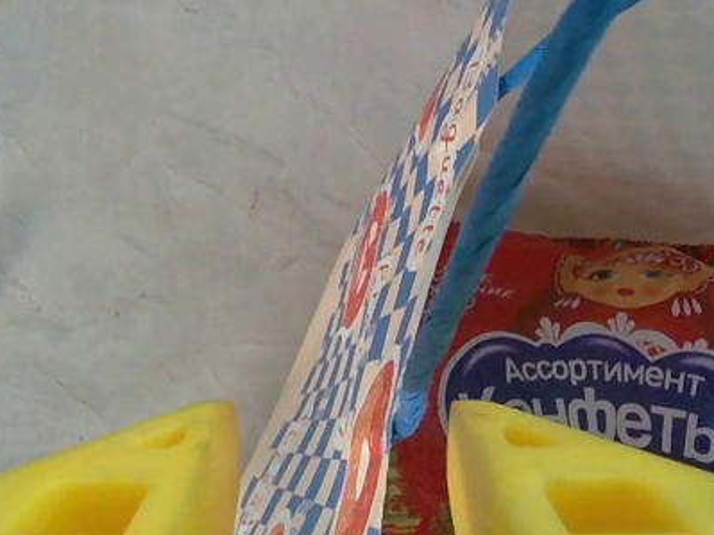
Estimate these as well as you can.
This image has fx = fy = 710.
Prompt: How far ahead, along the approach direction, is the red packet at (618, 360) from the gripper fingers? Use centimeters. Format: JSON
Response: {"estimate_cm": 15.0}

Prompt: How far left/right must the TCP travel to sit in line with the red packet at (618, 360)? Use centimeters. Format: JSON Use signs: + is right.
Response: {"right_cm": 11.1}

